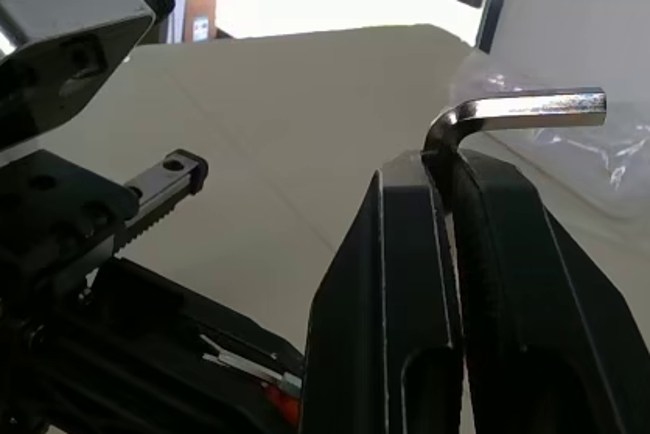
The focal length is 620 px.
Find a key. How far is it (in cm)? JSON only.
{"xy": [513, 114], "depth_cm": 9.0}
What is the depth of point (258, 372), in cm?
12.4
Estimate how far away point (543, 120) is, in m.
0.090
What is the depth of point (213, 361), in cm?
12.6
